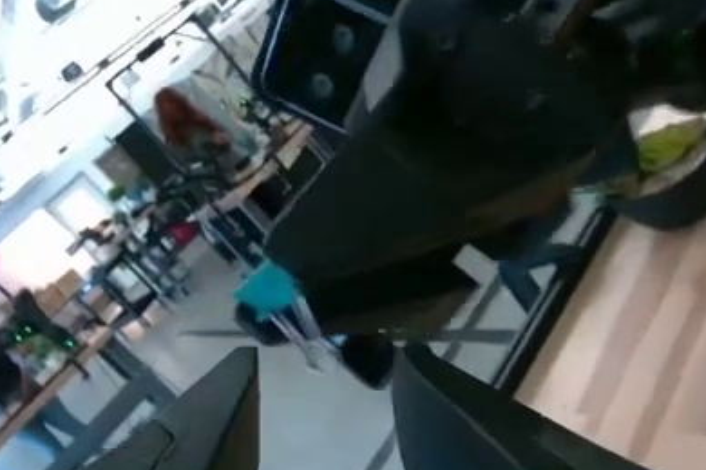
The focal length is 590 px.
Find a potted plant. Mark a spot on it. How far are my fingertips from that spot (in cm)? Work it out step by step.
Where the fingertips would meet: at (335, 374), depth ≈ 11.0 cm
Potted plant: at (668, 194), depth ≈ 54.6 cm
Forward = object depth - fingertip depth = 54.6 - 11.0 = 43.6 cm
Right of the fingertips ≈ 35.5 cm
Down from the fingertips ≈ -9.2 cm
Total distance = √(forward² + right² + down²) = √(43.6² + 35.5² + (-9.2)²) = 57.0 cm
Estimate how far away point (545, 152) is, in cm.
11.8
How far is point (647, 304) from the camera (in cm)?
52.7
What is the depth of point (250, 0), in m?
4.68
